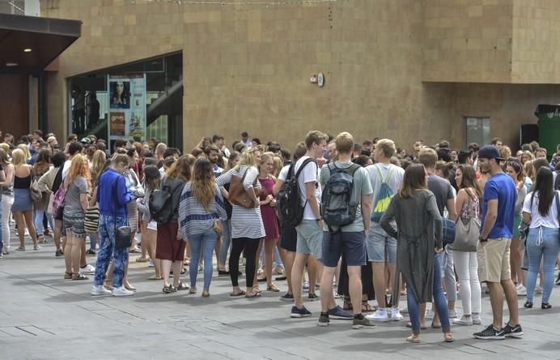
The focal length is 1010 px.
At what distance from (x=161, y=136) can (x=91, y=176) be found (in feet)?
60.1

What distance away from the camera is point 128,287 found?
43.1 feet

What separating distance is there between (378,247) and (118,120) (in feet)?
65.8

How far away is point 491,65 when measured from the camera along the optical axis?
29.2m

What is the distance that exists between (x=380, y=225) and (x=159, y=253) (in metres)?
3.97

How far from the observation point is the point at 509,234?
1027cm

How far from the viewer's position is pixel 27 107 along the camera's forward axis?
32.3 metres

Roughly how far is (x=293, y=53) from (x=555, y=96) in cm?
992

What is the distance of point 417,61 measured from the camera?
29922 millimetres

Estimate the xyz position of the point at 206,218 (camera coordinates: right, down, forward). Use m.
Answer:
(-0.91, 0.48, 12.58)

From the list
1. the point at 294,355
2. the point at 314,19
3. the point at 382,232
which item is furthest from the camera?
the point at 314,19

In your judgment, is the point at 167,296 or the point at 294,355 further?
the point at 167,296

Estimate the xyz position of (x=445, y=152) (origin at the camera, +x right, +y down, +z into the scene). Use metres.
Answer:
(2.27, -0.38, 13.80)

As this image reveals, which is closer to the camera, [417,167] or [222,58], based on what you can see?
[417,167]

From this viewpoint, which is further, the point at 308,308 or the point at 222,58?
the point at 222,58

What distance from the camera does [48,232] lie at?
19.4 meters

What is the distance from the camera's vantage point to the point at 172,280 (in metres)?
14.1

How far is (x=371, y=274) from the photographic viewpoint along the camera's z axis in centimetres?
1197

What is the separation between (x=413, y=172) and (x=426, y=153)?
1134mm

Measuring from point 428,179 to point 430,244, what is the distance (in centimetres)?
107

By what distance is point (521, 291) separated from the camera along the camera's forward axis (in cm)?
1337

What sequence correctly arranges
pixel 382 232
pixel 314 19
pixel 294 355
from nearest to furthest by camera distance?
1. pixel 294 355
2. pixel 382 232
3. pixel 314 19

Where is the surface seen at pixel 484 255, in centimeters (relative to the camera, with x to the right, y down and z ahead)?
(208, 77, 1023)
